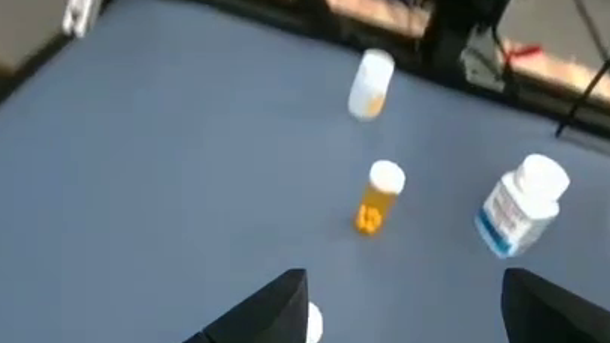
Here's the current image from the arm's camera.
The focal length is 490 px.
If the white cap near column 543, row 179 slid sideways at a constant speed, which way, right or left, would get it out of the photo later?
Left.
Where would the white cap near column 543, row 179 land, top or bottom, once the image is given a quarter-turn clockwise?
Bottom.
